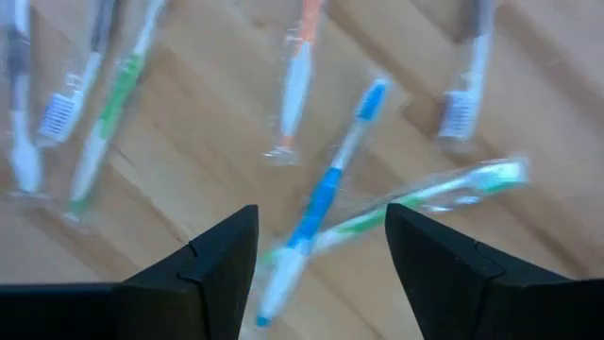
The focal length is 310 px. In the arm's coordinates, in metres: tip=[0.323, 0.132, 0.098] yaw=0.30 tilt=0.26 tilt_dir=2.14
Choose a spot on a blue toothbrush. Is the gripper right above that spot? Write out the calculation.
Blue toothbrush: at (325, 193)
Where the gripper would land: (327, 179)
Gap right in the picture ≈ -0.001 m
Gap up in the picture ≈ -0.009 m
Picture right, in the arm's axes = (cos(yaw), sin(yaw)) = (cos(0.30), sin(0.30)) = (0.955, 0.296)
Picture up, in the arm's axes = (-sin(yaw), cos(yaw)) = (-0.296, 0.955)
Move = gap right × picture right + gap up × picture up = -0.001 × (0.955, 0.296) + (-0.009) × (-0.296, 0.955) = (0.002, -0.009) m
Target = tip + move = (0.323, 0.132) + (0.002, -0.009) = (0.325, 0.123) m
Length of the move = √(0.002² + (-0.009)²) = 0.009 m
Lined up (within 0.02 m)? 0.009 < 0.02, so yes
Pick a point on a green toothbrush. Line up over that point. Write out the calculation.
Green toothbrush: at (426, 193)
Where the gripper would land: (327, 179)
Gap right in the picture ≈ 0.067 m
Gap up in the picture ≈ -0.010 m
Picture right, in the arm's axes = (cos(yaw), sin(yaw)) = (cos(0.30), sin(0.30)) = (0.955, 0.296)
Picture up, in the arm's axes = (-sin(yaw), cos(yaw)) = (-0.296, 0.955)
Move = gap right × picture right + gap up × picture up = 0.067 × (0.955, 0.296) + (-0.010) × (-0.296, 0.955) = (0.067, 0.010) m
Target = tip + move = (0.323, 0.132) + (0.067, 0.010) = (0.390, 0.142) m
Length of the move = √(0.067² + 0.010²) = 0.068 m
Lined up before moving (within 0.02 m)? 0.068 ≥ 0.02, so no
